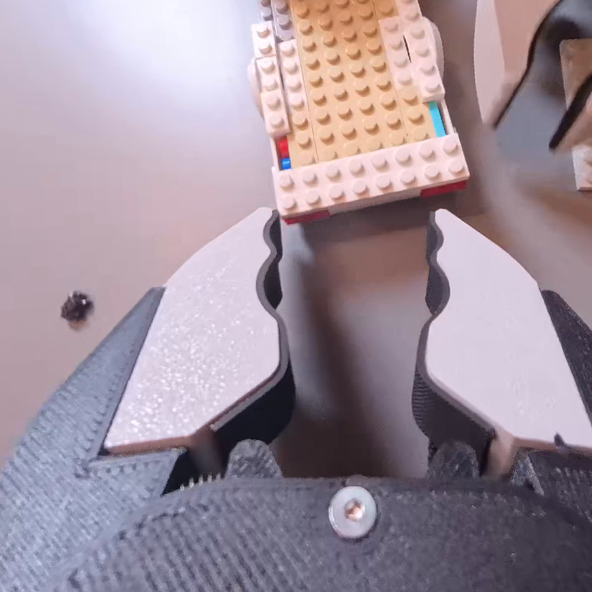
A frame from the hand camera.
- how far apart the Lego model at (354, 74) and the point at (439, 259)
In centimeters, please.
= 8.2
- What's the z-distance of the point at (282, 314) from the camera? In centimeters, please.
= 15.2
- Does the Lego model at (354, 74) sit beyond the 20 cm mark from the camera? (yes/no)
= no
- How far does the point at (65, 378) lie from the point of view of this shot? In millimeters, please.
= 169
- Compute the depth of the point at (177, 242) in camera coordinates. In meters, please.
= 0.166
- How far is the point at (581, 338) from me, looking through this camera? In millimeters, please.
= 73
